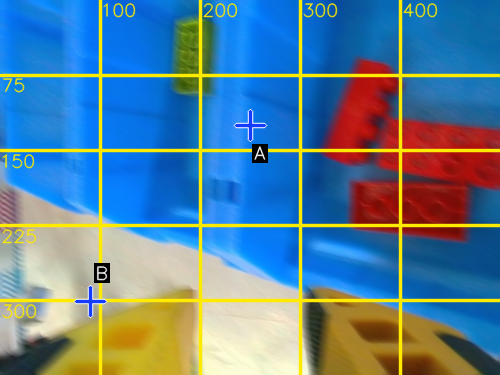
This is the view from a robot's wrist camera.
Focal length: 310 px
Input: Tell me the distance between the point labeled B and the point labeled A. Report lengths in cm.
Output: 44.4 cm
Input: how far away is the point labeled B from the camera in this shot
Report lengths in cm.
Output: 46.5 cm
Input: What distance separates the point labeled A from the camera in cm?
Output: 15.3 cm
